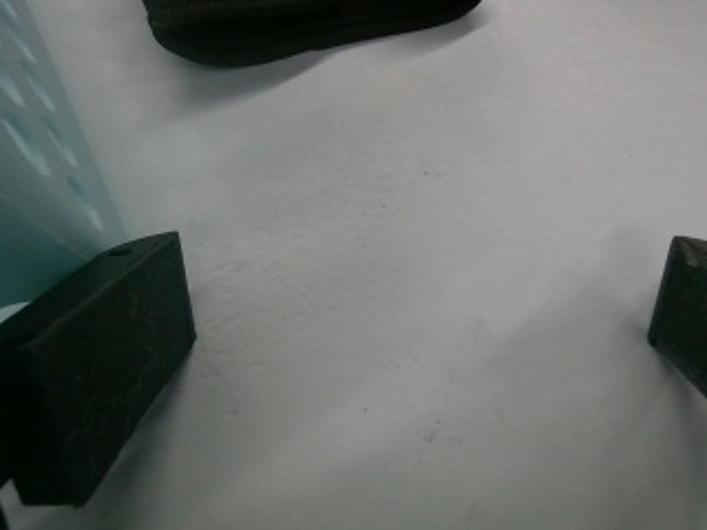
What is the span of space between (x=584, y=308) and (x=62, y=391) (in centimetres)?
9.1

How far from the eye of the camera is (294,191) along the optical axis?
4.42 inches

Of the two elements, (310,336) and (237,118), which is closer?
(310,336)

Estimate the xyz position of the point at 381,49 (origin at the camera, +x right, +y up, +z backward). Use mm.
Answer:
(8, 58, -129)

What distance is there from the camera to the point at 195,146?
0.389 ft

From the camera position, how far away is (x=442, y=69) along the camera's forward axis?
0.125 meters

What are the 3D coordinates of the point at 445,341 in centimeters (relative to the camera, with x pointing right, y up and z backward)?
(1.9, -1.5, -9.6)

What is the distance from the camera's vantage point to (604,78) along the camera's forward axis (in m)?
0.122

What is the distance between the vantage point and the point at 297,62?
12.8cm

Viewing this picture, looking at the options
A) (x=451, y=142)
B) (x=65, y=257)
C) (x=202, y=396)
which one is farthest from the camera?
(x=451, y=142)

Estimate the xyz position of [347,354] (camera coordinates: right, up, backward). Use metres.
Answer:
(-0.001, -0.018, -0.096)

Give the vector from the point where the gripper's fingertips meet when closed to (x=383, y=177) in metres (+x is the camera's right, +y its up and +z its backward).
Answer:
(-0.006, 0.016, -0.006)

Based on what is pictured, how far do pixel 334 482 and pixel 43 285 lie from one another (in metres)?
0.057

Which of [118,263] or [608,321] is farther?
[608,321]

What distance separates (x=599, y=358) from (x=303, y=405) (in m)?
0.059

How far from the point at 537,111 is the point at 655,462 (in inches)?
3.29

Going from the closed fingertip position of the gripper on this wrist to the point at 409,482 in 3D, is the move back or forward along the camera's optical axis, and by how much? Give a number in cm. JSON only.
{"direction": "back", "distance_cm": 2.1}

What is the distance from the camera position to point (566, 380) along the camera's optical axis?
0.091 m

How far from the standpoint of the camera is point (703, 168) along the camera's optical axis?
0.109 m

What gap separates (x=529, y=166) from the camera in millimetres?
112

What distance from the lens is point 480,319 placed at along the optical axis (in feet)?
0.319

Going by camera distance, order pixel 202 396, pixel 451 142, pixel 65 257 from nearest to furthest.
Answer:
pixel 65 257, pixel 202 396, pixel 451 142

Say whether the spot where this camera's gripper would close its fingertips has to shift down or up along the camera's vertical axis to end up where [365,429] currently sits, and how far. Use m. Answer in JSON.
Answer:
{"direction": "down", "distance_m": 0.036}

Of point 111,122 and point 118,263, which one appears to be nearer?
point 118,263

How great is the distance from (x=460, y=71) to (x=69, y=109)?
97 millimetres

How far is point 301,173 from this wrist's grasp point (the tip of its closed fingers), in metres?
0.031
